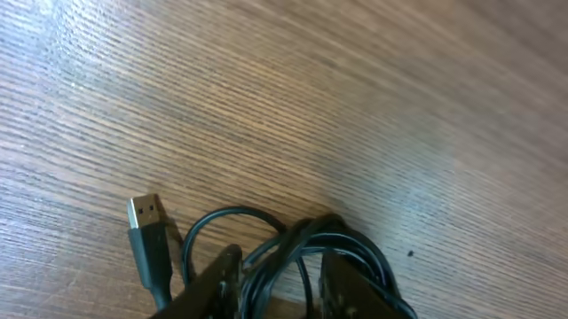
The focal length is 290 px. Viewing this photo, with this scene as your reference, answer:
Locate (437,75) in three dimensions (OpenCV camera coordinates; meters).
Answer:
(0.077, -0.043, 0.144)

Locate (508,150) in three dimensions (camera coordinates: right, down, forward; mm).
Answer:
(127, -6, 162)

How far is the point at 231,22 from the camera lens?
0.122 metres

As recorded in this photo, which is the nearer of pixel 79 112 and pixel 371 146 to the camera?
pixel 79 112

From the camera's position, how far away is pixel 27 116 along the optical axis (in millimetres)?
115

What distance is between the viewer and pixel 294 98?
0.134 metres

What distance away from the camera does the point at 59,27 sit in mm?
110

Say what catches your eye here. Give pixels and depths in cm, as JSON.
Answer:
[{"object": "silver plug", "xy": [145, 213], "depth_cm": 12.3}]

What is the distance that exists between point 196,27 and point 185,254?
0.103 m

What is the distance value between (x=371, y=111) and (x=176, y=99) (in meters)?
0.091

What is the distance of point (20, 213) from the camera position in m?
0.122

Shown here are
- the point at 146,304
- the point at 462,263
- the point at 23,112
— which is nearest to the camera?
the point at 23,112

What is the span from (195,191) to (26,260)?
3.14 inches

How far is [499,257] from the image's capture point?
179 mm

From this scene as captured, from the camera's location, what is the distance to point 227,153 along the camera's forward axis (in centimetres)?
13.3

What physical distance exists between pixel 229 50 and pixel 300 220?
8.7 centimetres

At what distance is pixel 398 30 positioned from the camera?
0.136m
